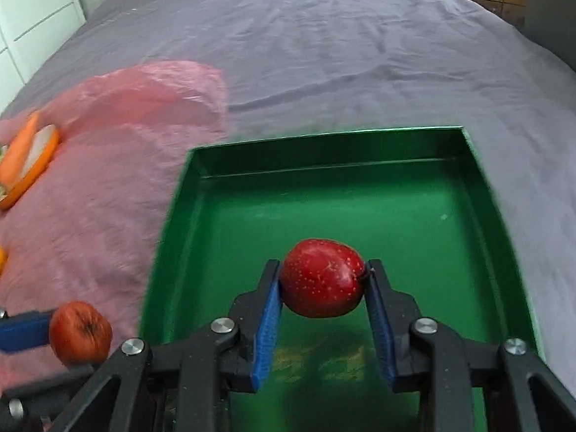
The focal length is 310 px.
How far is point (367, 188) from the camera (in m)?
0.225
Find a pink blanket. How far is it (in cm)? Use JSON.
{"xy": [80, 235], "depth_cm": 20.2}
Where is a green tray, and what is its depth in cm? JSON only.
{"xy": [407, 197], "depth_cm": 21.6}
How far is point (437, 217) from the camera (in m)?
0.201
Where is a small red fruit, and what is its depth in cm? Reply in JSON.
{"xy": [322, 273], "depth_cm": 10.3}
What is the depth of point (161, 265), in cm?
17.2
